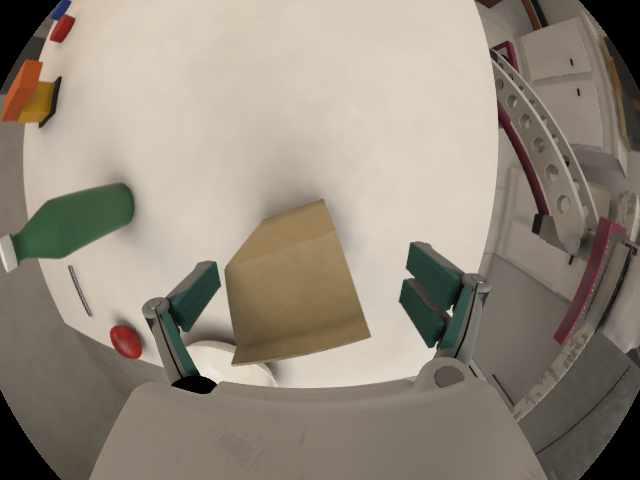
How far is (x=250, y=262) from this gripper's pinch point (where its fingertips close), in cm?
4.0

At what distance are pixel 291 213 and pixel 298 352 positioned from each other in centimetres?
15.6

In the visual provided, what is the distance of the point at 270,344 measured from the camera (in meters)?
0.11

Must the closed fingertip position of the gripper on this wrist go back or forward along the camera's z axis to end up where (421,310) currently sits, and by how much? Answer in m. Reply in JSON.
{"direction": "back", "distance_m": 0.024}

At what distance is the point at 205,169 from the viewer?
0.23m

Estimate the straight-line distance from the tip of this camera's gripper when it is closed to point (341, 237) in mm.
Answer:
144

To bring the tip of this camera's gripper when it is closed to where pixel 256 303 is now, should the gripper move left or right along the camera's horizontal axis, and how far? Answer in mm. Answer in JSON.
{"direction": "left", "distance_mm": 33}

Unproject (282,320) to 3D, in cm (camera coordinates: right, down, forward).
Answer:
(-2.1, 4.5, 11.2)

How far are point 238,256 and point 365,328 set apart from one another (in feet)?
0.32

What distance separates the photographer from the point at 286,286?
119mm

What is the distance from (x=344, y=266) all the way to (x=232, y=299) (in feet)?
0.24

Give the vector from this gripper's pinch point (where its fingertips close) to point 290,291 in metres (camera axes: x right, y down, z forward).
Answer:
(-0.012, 0.007, -0.011)

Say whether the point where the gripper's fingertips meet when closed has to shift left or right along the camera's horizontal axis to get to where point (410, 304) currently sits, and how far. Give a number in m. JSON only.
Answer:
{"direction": "right", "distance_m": 0.061}

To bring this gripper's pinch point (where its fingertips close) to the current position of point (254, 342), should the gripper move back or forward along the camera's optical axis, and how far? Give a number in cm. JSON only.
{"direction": "back", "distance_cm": 1.9}

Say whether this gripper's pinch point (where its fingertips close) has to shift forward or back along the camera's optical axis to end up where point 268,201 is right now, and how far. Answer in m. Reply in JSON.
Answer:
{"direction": "forward", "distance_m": 0.118}

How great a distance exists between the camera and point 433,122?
0.721 feet

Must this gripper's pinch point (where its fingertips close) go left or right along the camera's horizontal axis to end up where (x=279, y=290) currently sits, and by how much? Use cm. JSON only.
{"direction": "left", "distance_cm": 1.8}

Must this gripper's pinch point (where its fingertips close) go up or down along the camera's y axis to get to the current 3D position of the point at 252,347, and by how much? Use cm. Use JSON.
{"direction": "down", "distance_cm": 4.0}

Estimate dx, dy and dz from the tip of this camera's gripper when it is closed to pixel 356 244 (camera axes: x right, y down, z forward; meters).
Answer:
(0.052, -0.016, 0.142)

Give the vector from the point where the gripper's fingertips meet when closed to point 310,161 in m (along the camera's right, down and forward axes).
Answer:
(-0.006, -0.112, 0.105)
